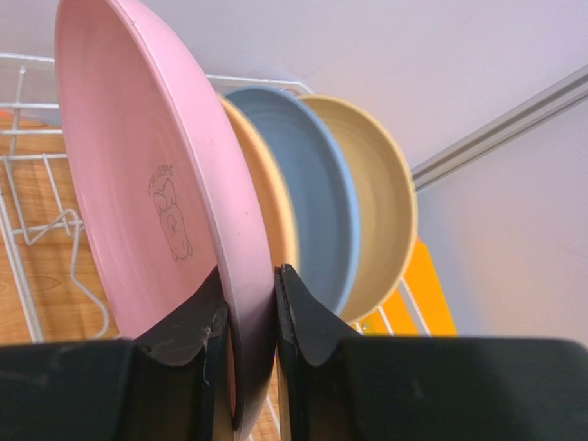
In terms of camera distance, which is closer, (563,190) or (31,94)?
(31,94)

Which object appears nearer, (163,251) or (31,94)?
(163,251)

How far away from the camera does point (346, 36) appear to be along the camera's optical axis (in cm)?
38.7

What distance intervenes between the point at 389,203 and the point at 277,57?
0.179 meters

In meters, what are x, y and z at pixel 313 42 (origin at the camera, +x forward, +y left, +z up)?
(0.383, -0.017, 0.163)

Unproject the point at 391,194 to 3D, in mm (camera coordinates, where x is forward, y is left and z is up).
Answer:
(312, -70, 19)

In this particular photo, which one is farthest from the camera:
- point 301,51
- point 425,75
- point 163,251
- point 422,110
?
point 422,110

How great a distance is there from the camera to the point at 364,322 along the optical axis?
496 mm

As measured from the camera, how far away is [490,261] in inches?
25.27

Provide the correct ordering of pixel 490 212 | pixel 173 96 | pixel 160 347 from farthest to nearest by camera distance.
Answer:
1. pixel 490 212
2. pixel 173 96
3. pixel 160 347

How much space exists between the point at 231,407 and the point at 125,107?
156 mm

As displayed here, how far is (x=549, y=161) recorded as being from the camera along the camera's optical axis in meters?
0.592

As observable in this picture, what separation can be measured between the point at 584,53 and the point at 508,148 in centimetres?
14.5

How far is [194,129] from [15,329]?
0.267 m

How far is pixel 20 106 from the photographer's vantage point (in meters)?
0.294

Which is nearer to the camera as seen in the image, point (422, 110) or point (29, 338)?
point (29, 338)

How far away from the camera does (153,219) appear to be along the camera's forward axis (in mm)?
217

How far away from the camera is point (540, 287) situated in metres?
0.595

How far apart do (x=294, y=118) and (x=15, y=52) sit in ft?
0.730

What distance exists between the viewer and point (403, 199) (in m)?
0.306

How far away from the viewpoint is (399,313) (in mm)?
557

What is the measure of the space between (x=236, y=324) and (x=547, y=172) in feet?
2.012

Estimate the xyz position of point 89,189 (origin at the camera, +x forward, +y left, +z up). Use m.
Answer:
(0.238, 0.122, 0.019)
